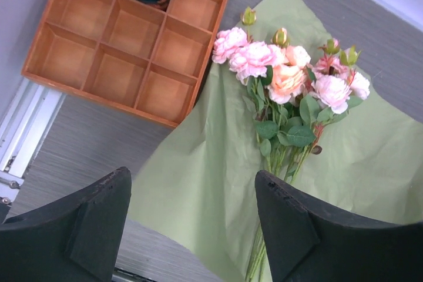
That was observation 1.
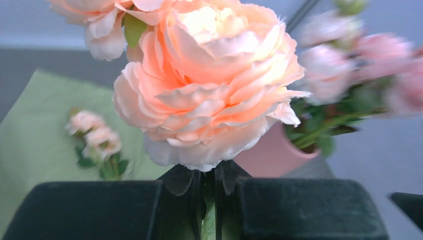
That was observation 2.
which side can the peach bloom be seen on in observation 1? right
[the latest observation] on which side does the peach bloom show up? left
